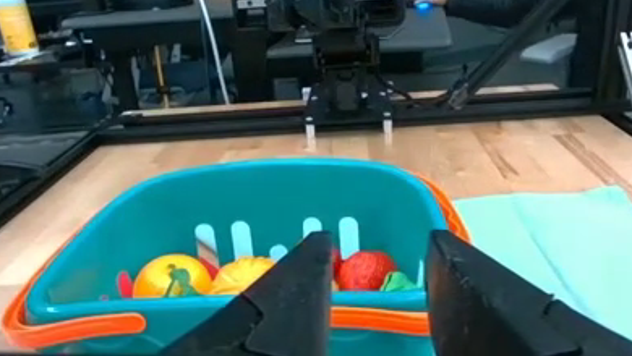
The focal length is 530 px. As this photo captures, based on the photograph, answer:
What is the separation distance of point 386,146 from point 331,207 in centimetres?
31.7

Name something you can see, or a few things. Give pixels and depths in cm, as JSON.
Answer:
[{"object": "tupperware", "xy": [135, 232], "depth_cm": 36.6}]

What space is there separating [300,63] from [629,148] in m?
0.649

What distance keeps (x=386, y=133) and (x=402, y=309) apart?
510mm

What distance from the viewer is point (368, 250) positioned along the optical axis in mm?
382

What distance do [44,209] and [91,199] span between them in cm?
4.9

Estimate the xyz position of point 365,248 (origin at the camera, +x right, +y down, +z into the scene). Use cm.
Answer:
(3.6, 5.1, 38.4)

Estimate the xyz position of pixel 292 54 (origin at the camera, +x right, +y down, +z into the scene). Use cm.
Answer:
(-4.8, -25.7, 108.3)

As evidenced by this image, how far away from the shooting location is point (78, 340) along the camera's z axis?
0.246 m

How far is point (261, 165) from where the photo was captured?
1.233 feet

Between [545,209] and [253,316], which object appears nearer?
[253,316]

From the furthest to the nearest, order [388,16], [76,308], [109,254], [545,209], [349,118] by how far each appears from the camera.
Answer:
[349,118] → [388,16] → [545,209] → [109,254] → [76,308]

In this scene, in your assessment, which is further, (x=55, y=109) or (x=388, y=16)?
(x=55, y=109)

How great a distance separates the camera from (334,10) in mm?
533

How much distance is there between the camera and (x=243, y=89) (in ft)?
3.645

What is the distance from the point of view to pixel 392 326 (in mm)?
229

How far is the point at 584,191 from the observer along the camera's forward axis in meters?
0.519

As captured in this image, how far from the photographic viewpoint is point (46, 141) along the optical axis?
351.9cm
